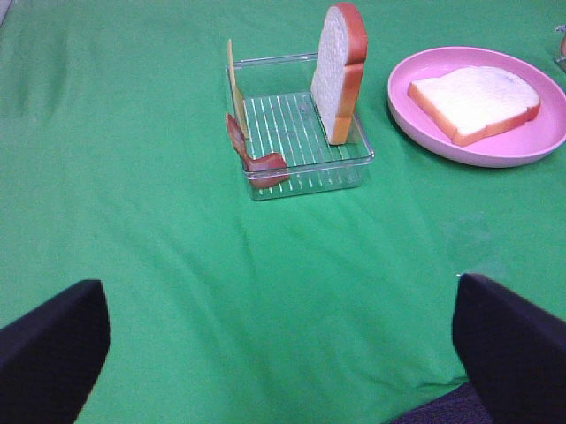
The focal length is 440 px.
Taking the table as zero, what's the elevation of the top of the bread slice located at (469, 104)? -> The top of the bread slice located at (469, 104) is 0.033 metres above the table.
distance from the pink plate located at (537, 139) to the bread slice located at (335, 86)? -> In the real scene, the pink plate located at (537, 139) and the bread slice located at (335, 86) are separated by 0.245 metres, point to point.
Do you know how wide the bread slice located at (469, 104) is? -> The bread slice located at (469, 104) is approximately 0.131 metres in width.
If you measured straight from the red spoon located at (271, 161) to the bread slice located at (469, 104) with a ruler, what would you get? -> The distance from the red spoon located at (271, 161) to the bread slice located at (469, 104) is 0.247 metres.
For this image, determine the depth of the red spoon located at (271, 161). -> Relative to the camera, the red spoon located at (271, 161) sits at a depth of 0.461 metres.
